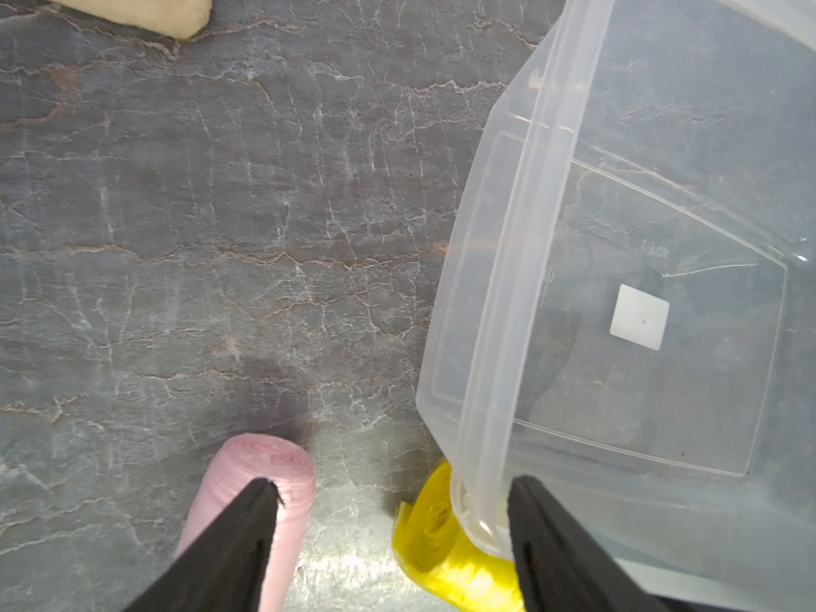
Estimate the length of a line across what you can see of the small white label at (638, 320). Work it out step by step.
Actual size ≈ 3.1 cm
Edges: (631, 341), (648, 294)
Apparent size = √((648 - 631)² + (341 - 294)²) = 50 px
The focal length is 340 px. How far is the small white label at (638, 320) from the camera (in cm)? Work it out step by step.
Distance = focal length · actual size / apparent size = 340 · 3.1 / 50 = 21.1 cm
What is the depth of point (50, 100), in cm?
15.1
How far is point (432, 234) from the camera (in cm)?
19.0
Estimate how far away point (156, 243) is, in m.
0.16
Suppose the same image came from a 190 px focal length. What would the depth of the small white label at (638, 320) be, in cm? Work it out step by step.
Distance = focal length · actual size / apparent size = 190 · 3.1 / 50 = 11.8 cm
